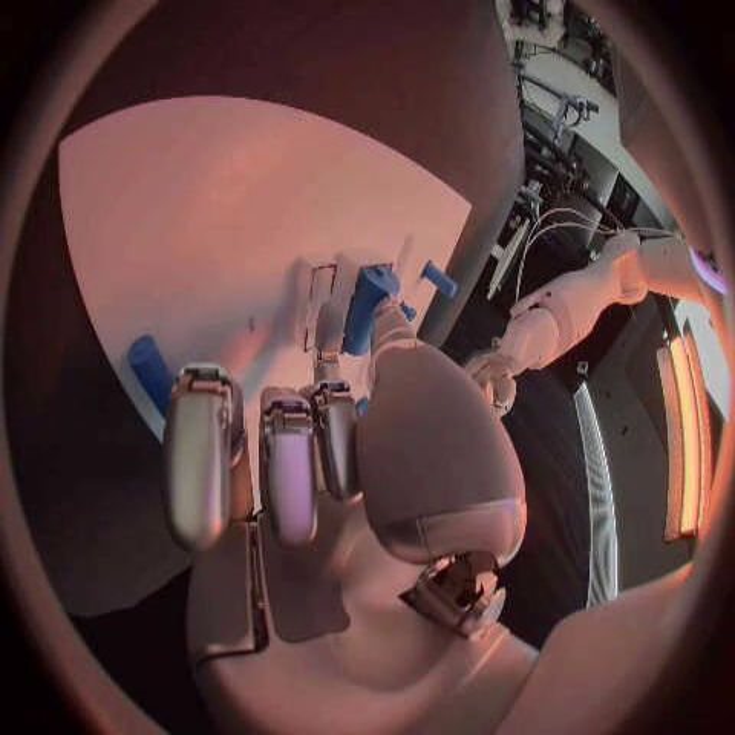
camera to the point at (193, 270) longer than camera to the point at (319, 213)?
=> No
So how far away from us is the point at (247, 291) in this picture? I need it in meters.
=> 0.103
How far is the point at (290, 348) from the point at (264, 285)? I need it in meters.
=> 0.053
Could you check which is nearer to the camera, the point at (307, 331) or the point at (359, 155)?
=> point at (359, 155)
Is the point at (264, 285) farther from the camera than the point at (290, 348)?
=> No
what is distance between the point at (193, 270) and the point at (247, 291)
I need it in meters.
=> 0.033
